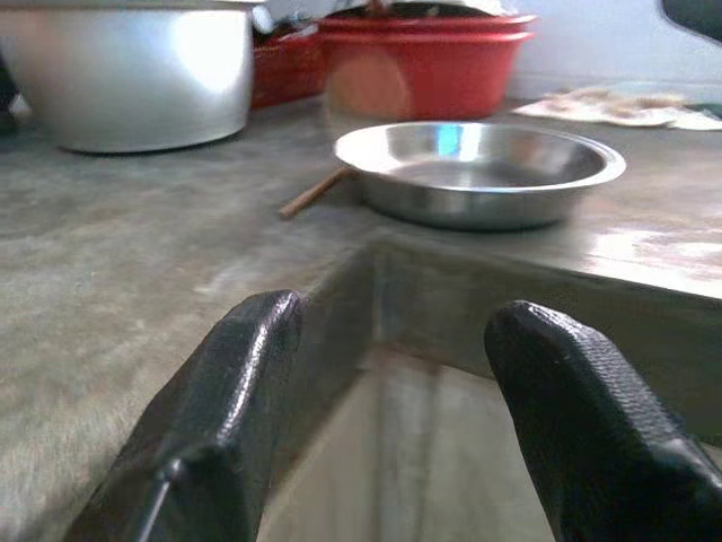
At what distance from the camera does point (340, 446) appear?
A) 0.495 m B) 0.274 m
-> B
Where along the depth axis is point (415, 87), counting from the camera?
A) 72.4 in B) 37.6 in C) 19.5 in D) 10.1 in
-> C
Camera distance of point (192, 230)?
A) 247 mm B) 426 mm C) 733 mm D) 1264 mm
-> A
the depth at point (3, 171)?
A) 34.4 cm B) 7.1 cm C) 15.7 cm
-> A
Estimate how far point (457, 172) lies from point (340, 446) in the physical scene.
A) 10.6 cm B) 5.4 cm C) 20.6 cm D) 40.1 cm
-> C
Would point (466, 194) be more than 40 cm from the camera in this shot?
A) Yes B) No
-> B
